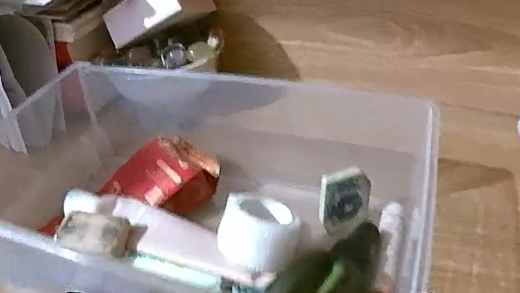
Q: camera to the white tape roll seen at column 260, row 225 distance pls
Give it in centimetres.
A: Depth: 21.6 centimetres.
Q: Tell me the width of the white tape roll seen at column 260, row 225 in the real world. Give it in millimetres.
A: I'd say 39 millimetres.
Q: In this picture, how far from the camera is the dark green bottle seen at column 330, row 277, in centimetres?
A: The dark green bottle seen at column 330, row 277 sits about 21.7 centimetres away.
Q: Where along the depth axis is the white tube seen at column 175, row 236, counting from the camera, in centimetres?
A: Estimated at 24.6 centimetres.
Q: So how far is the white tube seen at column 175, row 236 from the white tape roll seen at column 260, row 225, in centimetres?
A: Best guess: 5.5 centimetres.
